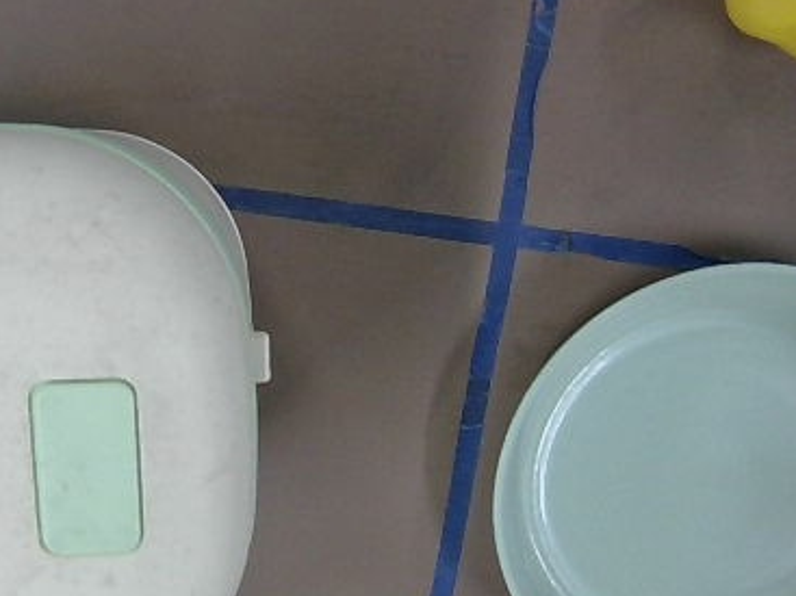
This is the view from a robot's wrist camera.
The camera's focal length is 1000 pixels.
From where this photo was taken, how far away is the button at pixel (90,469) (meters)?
The depth is 0.24 m.
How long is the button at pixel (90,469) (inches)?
I make the button at pixel (90,469) about 2 in.
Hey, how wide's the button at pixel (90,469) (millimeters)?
Close to 26 mm.
